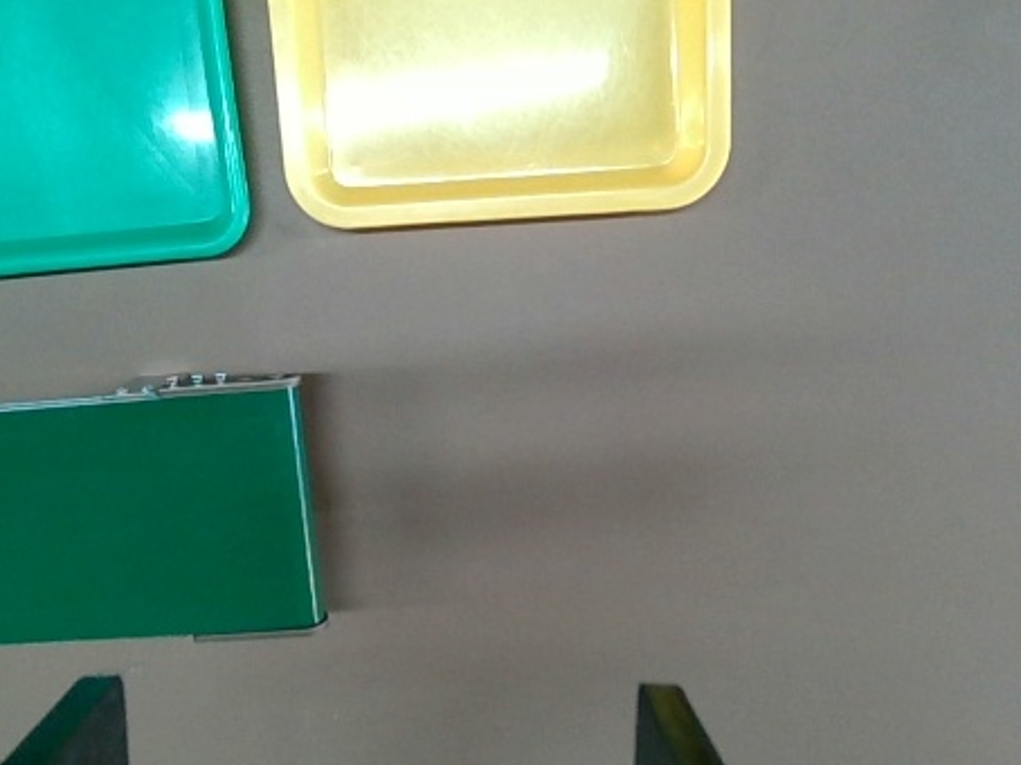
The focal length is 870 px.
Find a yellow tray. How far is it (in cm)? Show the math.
Position in the image: (502, 14)
Edge pixels: (275, 36), (729, 36)
Apparent span = 729 - 275 = 454 px
True span ~ 26.6 cm
Depth = focal length * true span / apparent span = 870 * 26.6 / 454 = 51.0 cm
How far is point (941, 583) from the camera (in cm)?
59.1
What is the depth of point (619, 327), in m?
0.562
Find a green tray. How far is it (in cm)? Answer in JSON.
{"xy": [14, 19], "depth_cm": 53.3}
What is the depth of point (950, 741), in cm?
61.4
